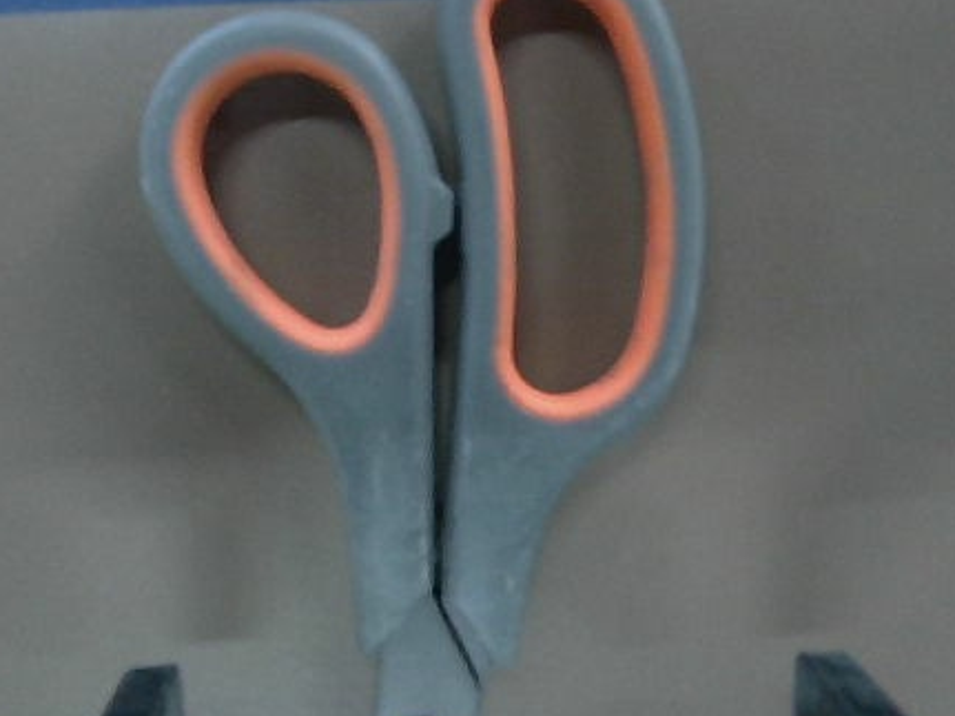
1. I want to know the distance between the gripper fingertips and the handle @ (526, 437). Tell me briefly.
Measured from the fingertips, the handle @ (526, 437) is 4.4cm away.
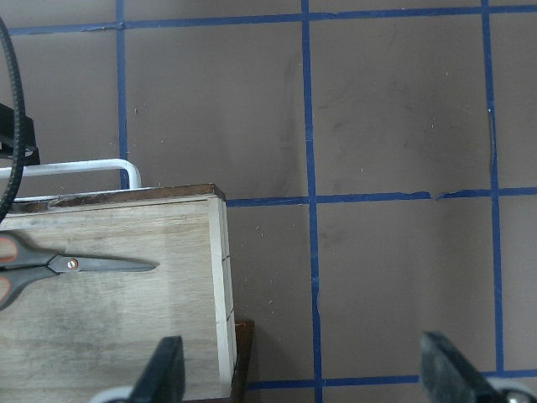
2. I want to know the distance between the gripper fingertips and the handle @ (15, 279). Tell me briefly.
Measured from the fingertips, the handle @ (15, 279) is 26.4cm away.
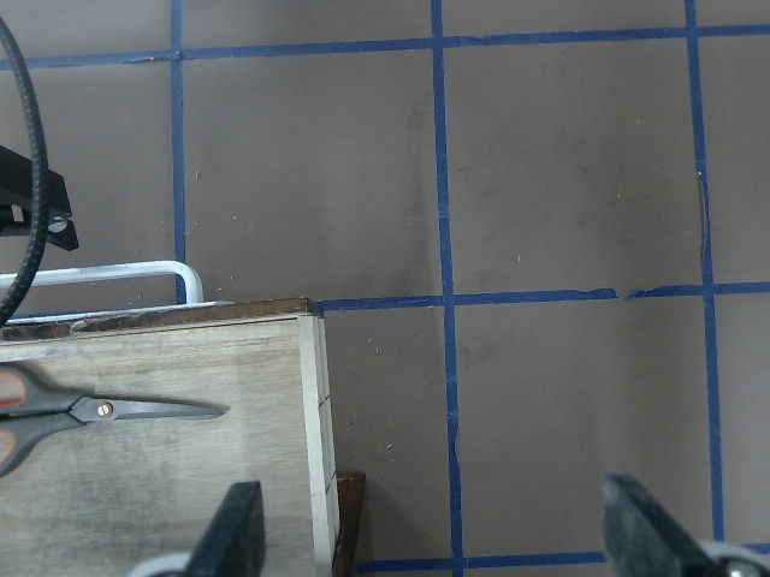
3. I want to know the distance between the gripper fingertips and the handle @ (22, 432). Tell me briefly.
Measured from the fingertips, the handle @ (22, 432) is 28.8cm away.
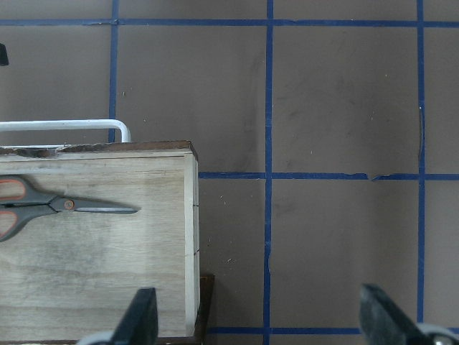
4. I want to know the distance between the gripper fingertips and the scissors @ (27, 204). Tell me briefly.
Measured from the fingertips, the scissors @ (27, 204) is 34.7cm away.
